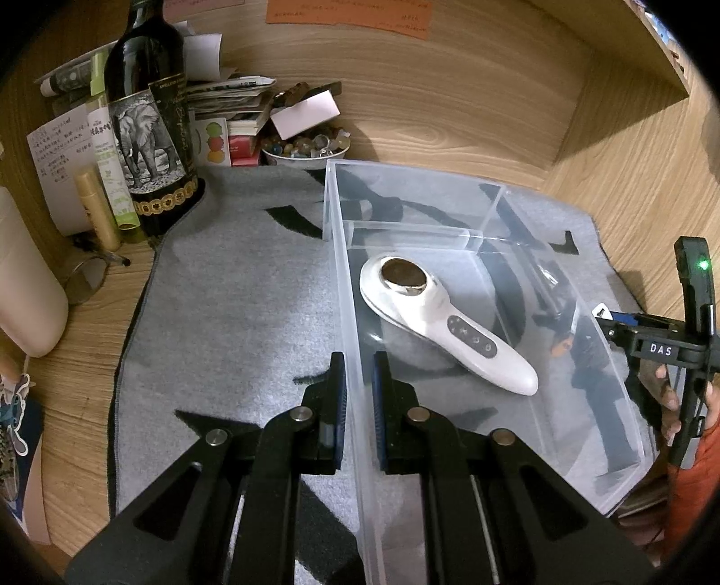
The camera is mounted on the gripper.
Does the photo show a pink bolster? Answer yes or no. no
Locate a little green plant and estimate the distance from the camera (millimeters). not in this picture
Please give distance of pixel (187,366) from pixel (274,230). 143mm
